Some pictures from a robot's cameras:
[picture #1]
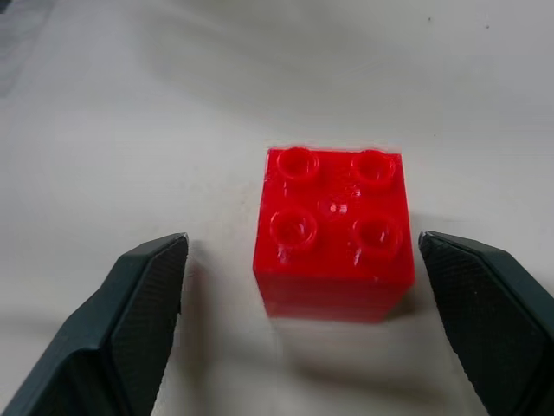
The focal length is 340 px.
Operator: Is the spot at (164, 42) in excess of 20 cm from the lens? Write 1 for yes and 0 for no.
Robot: 0
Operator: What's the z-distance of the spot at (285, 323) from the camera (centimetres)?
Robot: approx. 9.7 cm
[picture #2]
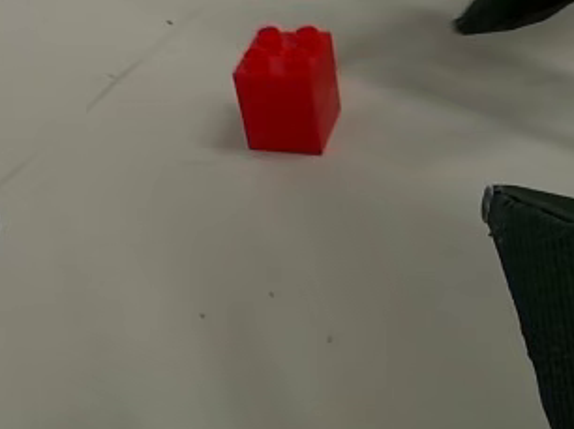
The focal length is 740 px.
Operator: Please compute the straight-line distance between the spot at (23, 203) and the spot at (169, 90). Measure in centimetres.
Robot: approx. 8.8 cm
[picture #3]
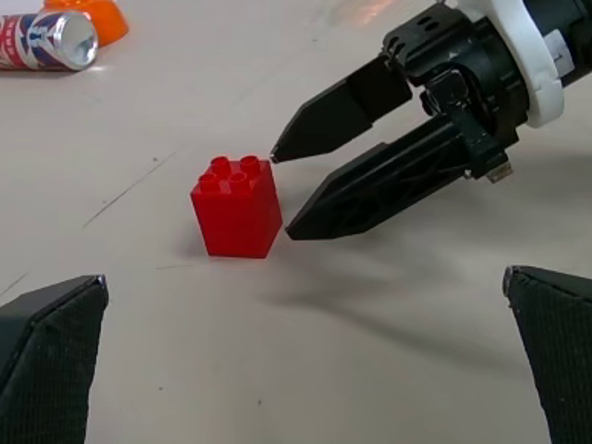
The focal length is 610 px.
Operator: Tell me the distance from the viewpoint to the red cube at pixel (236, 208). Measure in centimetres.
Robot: approx. 27.3 cm
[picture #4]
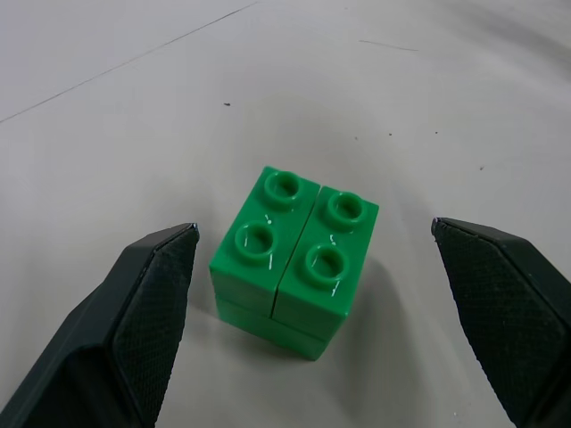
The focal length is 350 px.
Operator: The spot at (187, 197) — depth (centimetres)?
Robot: approx. 12.6 cm
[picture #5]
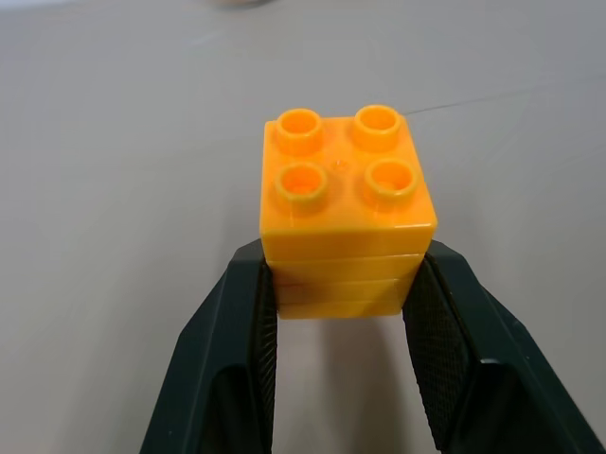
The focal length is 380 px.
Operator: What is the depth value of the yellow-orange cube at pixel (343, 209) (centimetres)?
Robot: approx. 7.0 cm
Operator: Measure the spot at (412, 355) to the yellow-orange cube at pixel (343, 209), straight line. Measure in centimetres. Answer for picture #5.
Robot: approx. 3.8 cm
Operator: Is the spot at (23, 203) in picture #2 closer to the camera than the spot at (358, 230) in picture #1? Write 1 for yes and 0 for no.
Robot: 0
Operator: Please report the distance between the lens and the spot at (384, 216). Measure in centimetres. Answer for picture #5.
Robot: approx. 6.9 cm
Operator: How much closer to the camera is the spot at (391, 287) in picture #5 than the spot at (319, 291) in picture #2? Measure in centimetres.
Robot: 15.8 cm
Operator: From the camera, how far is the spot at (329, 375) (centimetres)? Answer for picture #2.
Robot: approx. 21.6 cm
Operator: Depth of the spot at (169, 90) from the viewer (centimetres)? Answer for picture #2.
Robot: approx. 33.8 cm
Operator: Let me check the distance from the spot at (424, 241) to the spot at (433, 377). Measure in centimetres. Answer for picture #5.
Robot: approx. 2.6 cm
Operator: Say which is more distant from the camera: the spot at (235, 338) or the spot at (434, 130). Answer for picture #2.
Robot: the spot at (434, 130)
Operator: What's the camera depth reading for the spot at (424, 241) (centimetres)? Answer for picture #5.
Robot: approx. 7.0 cm
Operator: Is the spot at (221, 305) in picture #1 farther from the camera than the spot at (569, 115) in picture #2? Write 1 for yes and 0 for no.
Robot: 0
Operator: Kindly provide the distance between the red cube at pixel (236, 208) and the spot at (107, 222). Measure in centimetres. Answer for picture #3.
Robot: approx. 10.6 cm
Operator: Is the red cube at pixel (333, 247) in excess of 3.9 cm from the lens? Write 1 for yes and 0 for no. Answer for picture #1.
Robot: 1
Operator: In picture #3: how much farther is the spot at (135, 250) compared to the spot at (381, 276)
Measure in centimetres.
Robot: approx. 4.9 cm
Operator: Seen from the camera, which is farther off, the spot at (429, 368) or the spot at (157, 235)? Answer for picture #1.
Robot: the spot at (157, 235)
